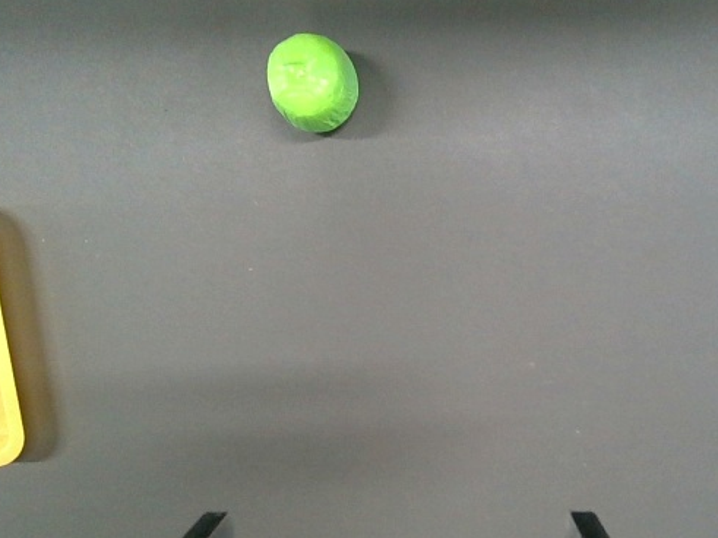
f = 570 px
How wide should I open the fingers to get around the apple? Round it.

8 centimeters

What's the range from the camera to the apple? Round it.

45 centimeters

